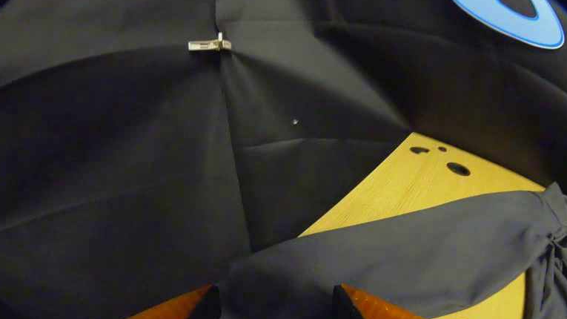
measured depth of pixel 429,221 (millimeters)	245
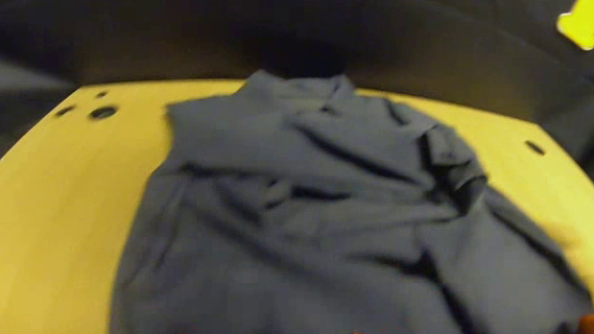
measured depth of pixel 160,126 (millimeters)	412
